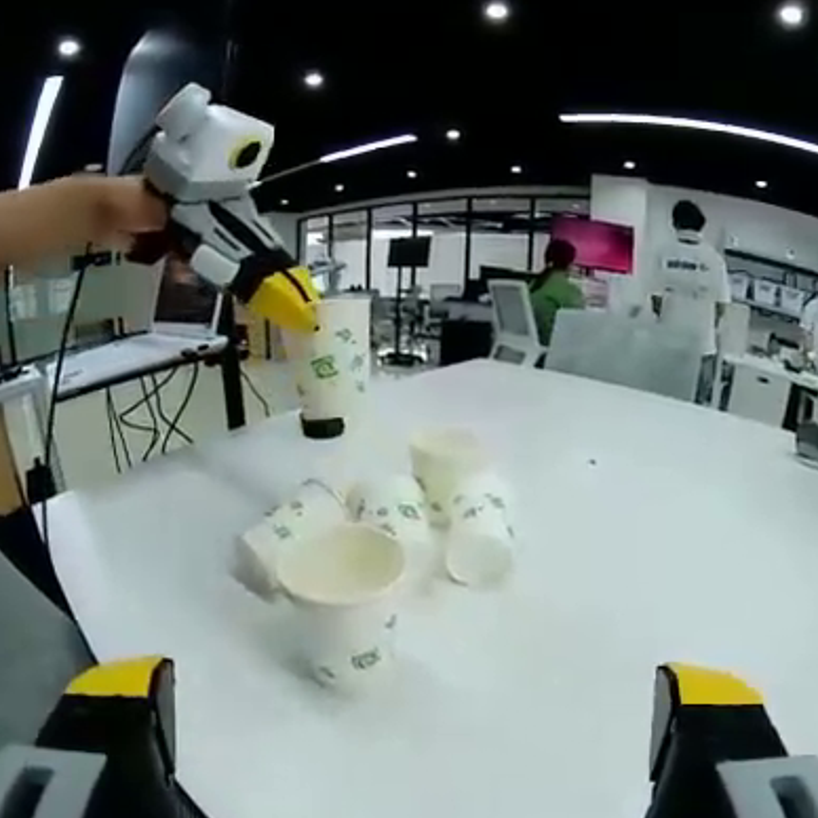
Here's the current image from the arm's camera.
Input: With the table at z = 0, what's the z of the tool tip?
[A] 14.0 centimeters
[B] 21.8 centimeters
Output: A
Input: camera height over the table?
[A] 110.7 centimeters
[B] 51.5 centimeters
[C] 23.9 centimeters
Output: C
